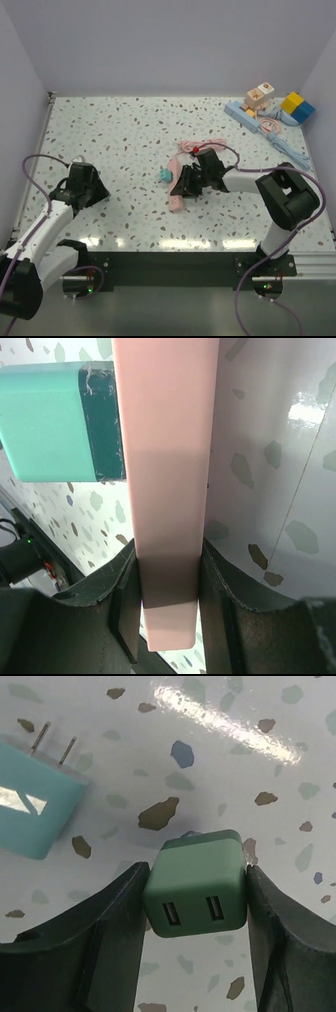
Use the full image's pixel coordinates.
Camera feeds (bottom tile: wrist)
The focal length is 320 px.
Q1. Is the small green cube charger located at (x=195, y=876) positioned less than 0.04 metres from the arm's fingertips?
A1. Yep

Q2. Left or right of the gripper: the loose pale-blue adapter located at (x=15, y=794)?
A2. Left

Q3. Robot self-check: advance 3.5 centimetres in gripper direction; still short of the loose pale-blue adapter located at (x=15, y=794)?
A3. Nope

